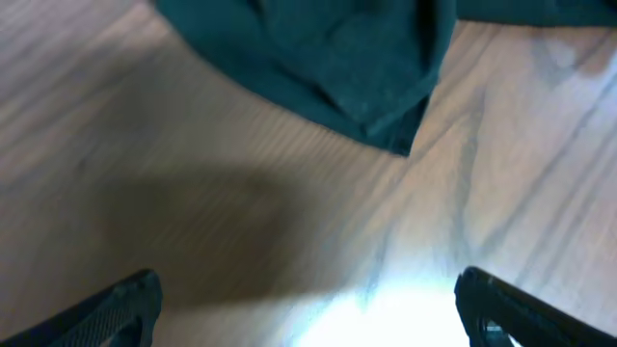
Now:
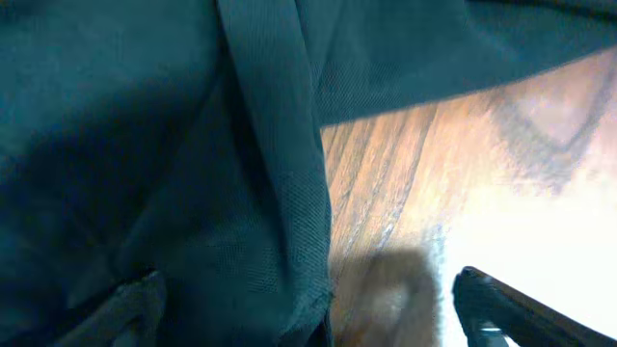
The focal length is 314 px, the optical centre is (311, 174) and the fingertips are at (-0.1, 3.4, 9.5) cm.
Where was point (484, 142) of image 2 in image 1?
[521, 54]
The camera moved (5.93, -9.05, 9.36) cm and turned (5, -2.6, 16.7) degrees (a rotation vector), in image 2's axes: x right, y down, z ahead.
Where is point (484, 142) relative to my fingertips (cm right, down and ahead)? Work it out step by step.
Same point in image 1: (521, 54)
Lens distortion: small
With the camera's turn undone = (521, 54) rotated by (-5, 2.6, -16.7) degrees = (494, 25)
Parallax in y = 25 - 142 = -117 px
Pixels from centre = 25 - 174 = -149 px
Depth = (focal length × move down - pixels from centre × move ahead) / parallax = (314 × (-9.05) - (-149) × 9.36) / (-117) = (-2841.7 - (-1394.64)) / (-117) = -1447.06 / (-117) = 12.4 cm
Right of the camera = (x - centre x) × depth / focal length = (484 - 311) × 12.4 / 314 = 6.8 cm
Down from the camera = (y - centre y) × depth / focal length = (142 - 174) × 12.4 / 314 = -1.3 cm
From the fingertips = (right, down, depth) - fingertips = (6.8, -1.3, 12.4) - (-0.1, 3.4, 9.5) = (6.9, -4.7, 2.9) cm
Is that point where the fingertips would close? no
